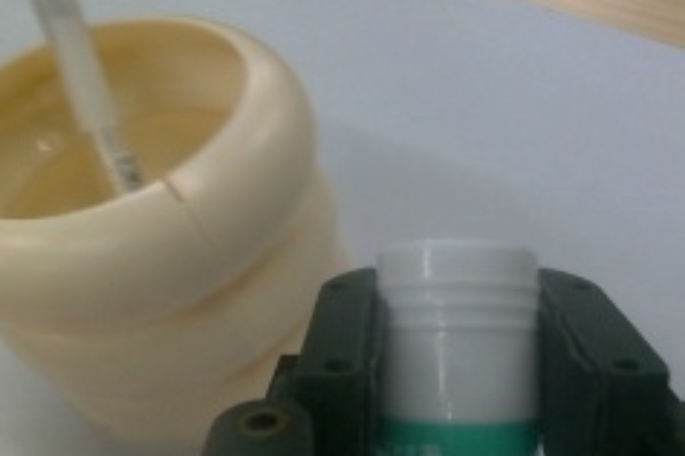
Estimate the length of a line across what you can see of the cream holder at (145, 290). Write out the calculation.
Real size ≈ 10.1 cm
Opposite edges: (18, 352), (273, 54)
Apparent size = √((273 − 18)² + (352 − 54)²) = 392 px
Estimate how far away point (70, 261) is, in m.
0.13
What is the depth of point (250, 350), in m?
0.17
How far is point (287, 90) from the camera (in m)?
0.16
